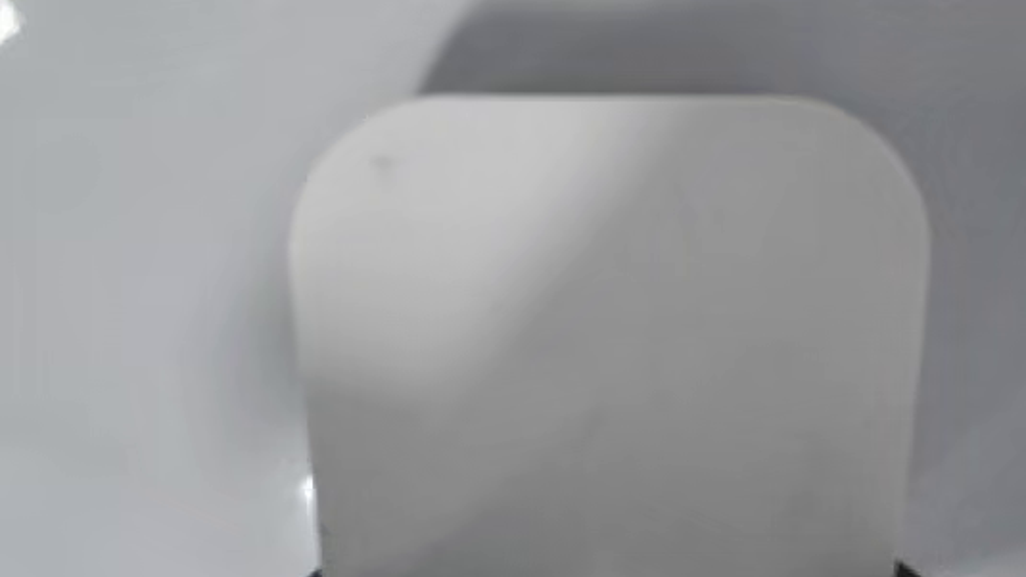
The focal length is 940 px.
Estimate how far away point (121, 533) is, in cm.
15.0
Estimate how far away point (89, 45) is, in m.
0.121
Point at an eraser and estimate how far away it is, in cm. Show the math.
Location: (614, 480)
Edge pixels: (317, 507), (902, 507)
Span in the image = 902 - 317 = 585 px
Physical span ≈ 6.0 cm
Depth = focal length × physical span / span in the image = 940 × 6.0 / 585 = 9.6 cm
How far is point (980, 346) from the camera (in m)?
0.131
